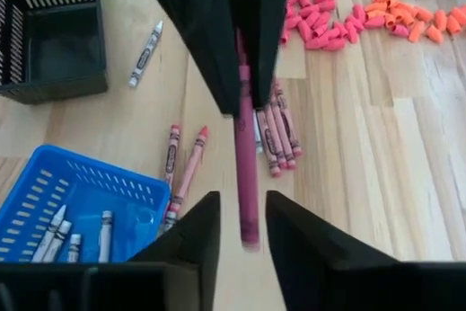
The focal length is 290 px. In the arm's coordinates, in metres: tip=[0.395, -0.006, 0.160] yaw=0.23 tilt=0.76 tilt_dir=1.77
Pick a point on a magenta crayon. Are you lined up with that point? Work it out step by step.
Magenta crayon: pixel (245, 149)
Spot straight below the gripper: (240, 210)
Gap right in the image ≈ 0.001 m
Gap up in the image ≈ 0.021 m
Image right, in the arm's axes = (cos(yaw), sin(yaw)) = (cos(0.23), sin(0.23)) = (0.974, 0.228)
Image up, in the arm's axes = (-sin(yaw), cos(yaw)) = (-0.228, 0.974)
Move = gap right * image right + gap up * image up = 0.001 * (0.974, 0.228) + 0.021 * (-0.228, 0.974) = (-0.004, 0.021) m
New position = tip + move = (0.395, -0.006) + (-0.004, 0.021) = (0.391, 0.015) m
Distance to move = sqrt((-0.004)^2 + 0.021^2) = 0.021 m
Lined up (within 0.02 m)? 0.021 >= 0.02, so no
